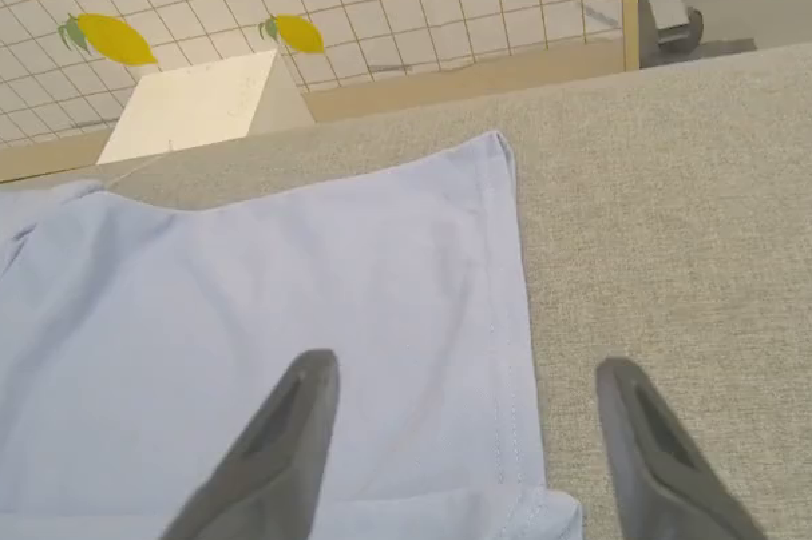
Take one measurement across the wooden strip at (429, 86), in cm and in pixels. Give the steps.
Physical size ≈ 40.8 cm
Opposite edges: (311, 108), (620, 53)
Size in the image = √((620 − 311)² + (108 − 53)²) = 314 px
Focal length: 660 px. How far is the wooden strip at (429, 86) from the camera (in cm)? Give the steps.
Depth = focal length × physical size / size in the image = 660 × 40.8 / 314 = 85.8 cm
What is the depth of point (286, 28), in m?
0.805
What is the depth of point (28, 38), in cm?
84.1
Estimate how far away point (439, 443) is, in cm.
24.7
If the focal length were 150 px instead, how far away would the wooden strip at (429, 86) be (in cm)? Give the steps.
Depth = focal length × physical size / size in the image = 150 × 40.8 / 314 = 19.5 cm
